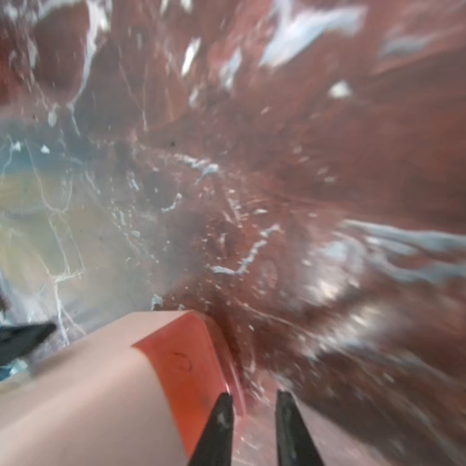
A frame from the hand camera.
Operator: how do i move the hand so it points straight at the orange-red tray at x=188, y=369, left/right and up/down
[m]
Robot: Move 0.024 m left and 0.006 m up to align with the orange-red tray at x=188, y=369.
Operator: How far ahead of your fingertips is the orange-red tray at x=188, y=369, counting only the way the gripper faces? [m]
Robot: About 0.009 m, forward only.
